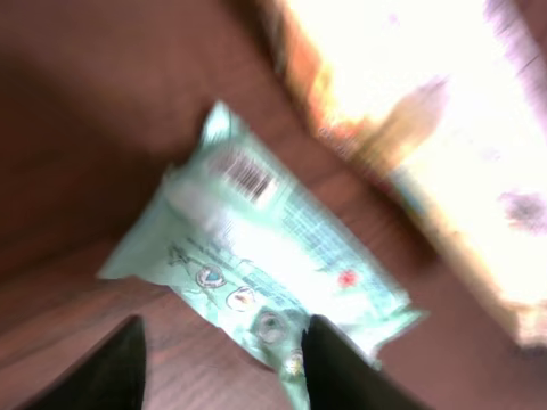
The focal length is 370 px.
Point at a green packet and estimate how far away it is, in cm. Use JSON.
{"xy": [234, 239], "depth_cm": 13.7}
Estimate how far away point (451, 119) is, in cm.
16.2
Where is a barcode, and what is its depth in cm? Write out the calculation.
Pixel: (246, 174)
Opposite edges: (221, 155), (265, 190)
Span in pixels = sqrt((265 - 221)^2 + (190 - 155)^2) = 56 px
Actual span ≈ 2.3 cm
Depth = focal length * actual span / span in pixels = 370 * 2.3 / 56 = 15.2 cm
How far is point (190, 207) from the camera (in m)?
0.14
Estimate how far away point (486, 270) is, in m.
0.15
